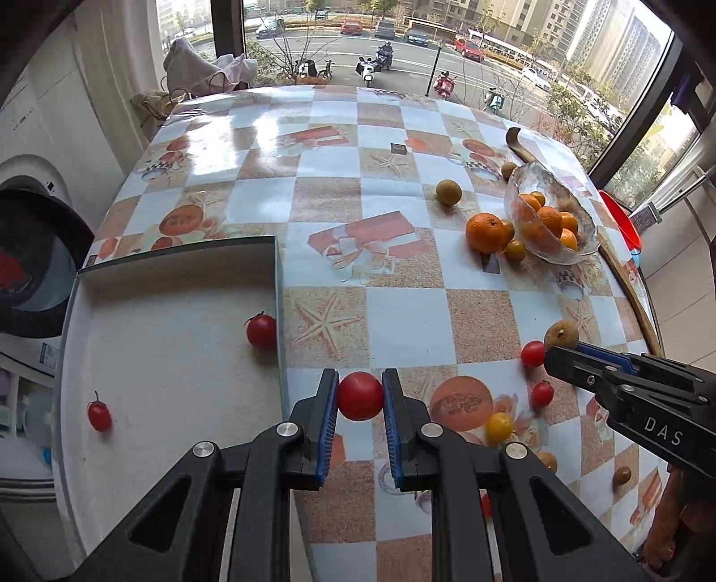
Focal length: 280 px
Input: Estimate how far from the lens the surface at x=404, y=350 is. Give it in m.
Output: 0.197 m
Input: For my depth test, please say which of the surface at x=243, y=308 and the surface at x=228, y=224 is the farther object.
Output: the surface at x=228, y=224
Input: What is the depth value of the surface at x=253, y=284 in m?
Output: 0.203 m
Input: What distance is the surface at x=409, y=335 from the camera at in m?
Output: 0.203 m
Input: What's the z-distance of the surface at x=511, y=367 from the camera in m?
Output: 0.199 m
Input: Is distance camera to the surface at x=281, y=91 smaller than 0.1 m?
Output: nope
